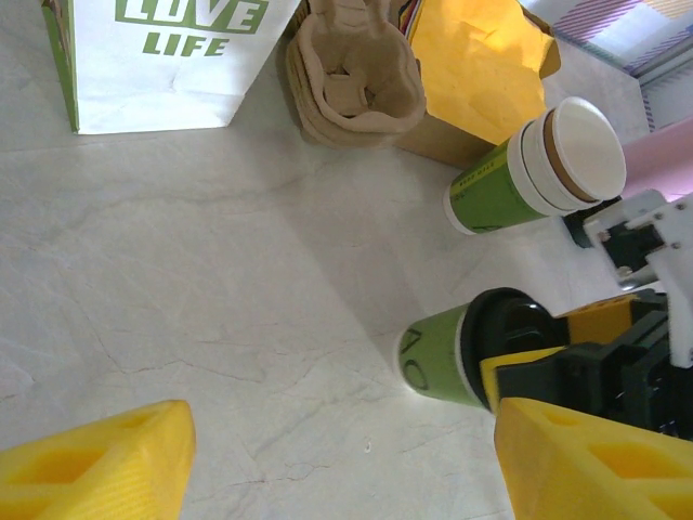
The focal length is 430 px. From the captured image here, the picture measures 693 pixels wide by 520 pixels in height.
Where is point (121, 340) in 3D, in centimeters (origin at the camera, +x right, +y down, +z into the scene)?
(-14.3, 5.2, 27.6)

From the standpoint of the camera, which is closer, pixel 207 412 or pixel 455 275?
pixel 207 412

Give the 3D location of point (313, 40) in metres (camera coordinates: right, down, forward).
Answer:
(-0.021, -0.176, 0.337)

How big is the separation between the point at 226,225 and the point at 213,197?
24 mm

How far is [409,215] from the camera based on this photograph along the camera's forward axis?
418 mm

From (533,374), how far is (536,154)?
7.58 inches

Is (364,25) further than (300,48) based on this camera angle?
Yes

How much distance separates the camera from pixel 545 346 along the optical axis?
11.39 inches

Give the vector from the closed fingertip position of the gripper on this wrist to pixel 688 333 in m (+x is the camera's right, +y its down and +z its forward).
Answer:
(0.151, -0.004, 0.090)

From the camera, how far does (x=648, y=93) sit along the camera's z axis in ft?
2.51

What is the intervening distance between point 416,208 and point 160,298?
0.825ft

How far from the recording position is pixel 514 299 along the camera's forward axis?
28.5 cm

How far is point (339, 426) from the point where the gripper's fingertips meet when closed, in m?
0.26

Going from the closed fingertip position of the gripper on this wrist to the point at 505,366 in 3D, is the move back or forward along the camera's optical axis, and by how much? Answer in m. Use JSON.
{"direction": "forward", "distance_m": 0.135}

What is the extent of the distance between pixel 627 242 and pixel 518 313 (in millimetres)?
98

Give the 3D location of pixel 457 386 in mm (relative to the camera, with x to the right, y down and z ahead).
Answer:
(78, 83, 284)

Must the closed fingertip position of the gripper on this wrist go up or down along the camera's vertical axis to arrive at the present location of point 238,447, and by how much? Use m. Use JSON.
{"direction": "down", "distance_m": 0.095}

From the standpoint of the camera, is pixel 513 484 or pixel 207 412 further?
pixel 207 412

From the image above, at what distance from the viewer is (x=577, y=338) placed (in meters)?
0.29

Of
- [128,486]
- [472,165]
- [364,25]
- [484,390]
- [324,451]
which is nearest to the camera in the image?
[128,486]

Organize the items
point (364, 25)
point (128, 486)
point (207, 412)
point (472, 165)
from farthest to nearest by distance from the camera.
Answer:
point (472, 165)
point (364, 25)
point (207, 412)
point (128, 486)

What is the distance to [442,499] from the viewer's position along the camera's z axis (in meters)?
0.36

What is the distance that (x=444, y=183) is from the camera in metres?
0.45

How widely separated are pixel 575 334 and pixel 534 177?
12.8 centimetres

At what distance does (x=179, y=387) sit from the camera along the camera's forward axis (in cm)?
28.5

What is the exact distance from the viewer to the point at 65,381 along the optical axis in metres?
0.26

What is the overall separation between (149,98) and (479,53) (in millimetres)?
361
